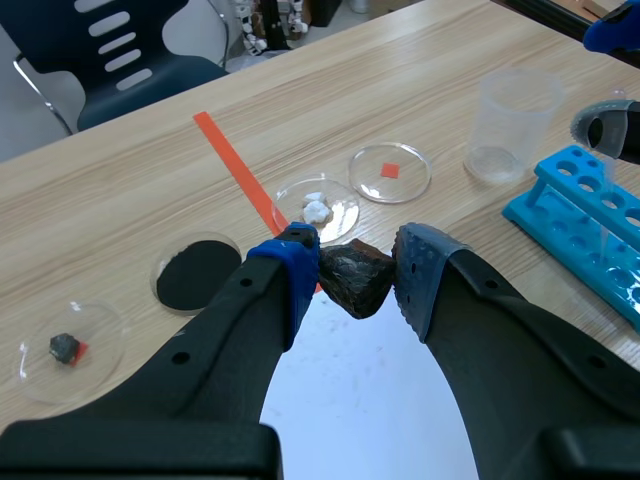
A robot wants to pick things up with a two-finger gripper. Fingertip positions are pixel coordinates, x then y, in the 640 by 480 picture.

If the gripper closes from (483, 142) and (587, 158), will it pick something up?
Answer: No

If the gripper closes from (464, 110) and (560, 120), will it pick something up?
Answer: Yes

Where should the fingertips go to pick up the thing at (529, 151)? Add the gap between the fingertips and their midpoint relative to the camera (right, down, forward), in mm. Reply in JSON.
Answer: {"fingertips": [[466, 104], [560, 126]], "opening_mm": 90, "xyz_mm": [184, -130, 383]}

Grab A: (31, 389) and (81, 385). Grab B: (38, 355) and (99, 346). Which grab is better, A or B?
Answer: B

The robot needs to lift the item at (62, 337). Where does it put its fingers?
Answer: [[47, 354], [90, 350]]

